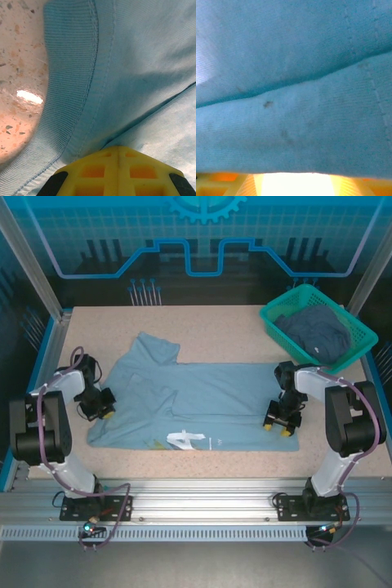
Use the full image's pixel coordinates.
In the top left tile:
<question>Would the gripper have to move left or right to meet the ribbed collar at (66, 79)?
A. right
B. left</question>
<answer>B</answer>
